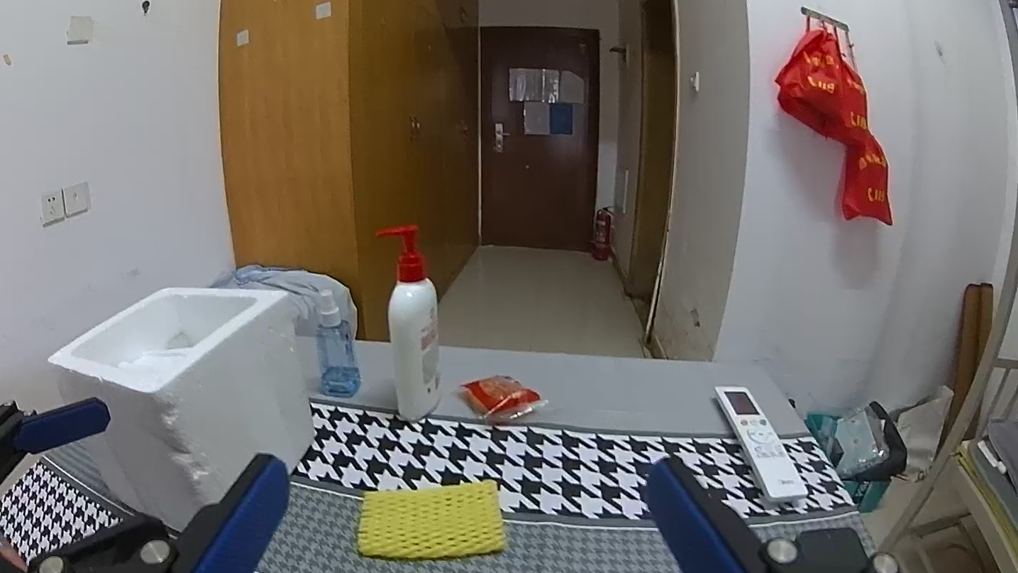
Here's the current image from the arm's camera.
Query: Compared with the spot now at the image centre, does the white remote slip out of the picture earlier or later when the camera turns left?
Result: Earlier
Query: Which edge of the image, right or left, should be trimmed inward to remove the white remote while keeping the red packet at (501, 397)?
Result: Right
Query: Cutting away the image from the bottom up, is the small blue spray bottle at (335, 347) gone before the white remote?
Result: No
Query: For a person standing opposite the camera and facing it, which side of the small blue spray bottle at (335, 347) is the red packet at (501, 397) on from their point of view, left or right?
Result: Left
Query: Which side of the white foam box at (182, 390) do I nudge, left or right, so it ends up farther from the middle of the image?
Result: Right
